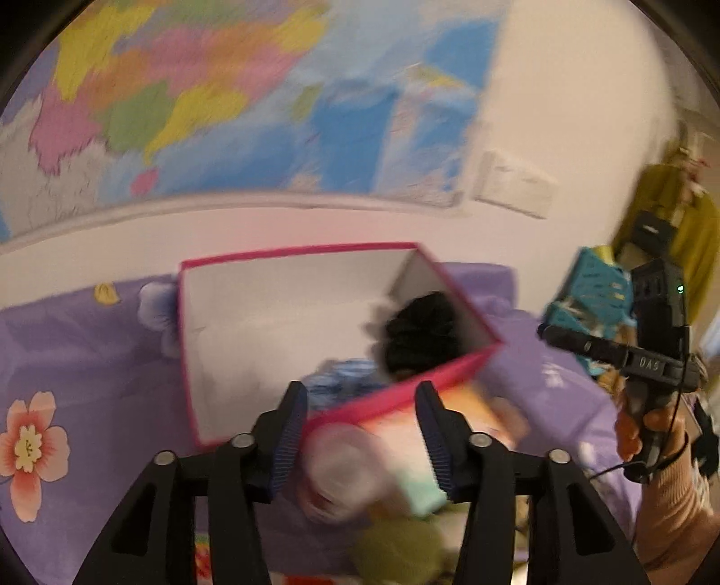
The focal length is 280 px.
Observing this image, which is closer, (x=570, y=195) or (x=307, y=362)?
(x=307, y=362)

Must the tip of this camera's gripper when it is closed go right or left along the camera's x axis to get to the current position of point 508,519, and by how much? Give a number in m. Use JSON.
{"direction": "right", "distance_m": 0.033}

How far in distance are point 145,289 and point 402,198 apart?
0.34m

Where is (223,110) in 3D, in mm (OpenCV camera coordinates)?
(-132, -197, 188)

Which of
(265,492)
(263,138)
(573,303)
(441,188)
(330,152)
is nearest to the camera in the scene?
(265,492)

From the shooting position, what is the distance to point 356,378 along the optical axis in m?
0.27

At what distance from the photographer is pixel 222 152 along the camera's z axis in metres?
0.22

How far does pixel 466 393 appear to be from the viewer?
241mm

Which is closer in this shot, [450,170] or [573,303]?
[450,170]

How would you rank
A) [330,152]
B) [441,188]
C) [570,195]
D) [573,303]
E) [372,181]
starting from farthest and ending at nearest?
[573,303]
[570,195]
[441,188]
[372,181]
[330,152]

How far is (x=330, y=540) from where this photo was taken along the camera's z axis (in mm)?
160

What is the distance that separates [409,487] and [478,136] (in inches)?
16.43

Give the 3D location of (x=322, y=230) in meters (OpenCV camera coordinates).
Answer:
(-0.047, -0.103, 0.326)

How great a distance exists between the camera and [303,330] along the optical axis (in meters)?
0.31

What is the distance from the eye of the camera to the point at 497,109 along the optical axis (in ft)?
0.93

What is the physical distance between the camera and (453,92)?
253 millimetres

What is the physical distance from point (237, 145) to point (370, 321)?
256mm

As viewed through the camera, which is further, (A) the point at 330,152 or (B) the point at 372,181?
(B) the point at 372,181

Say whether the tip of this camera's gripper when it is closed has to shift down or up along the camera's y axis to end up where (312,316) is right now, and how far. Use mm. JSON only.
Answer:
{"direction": "up", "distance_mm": 33}

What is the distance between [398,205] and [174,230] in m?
0.28

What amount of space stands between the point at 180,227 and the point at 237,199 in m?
0.07

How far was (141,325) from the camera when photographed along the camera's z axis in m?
0.25

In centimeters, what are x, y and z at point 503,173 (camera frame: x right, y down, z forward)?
(22.7, -22.5, 36.0)

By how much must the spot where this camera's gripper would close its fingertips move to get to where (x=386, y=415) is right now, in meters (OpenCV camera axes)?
(0.020, 0.044, 0.077)

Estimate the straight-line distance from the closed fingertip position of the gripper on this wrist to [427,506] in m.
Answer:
0.11

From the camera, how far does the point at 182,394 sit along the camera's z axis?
0.22 meters

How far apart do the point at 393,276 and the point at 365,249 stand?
6.8 cm
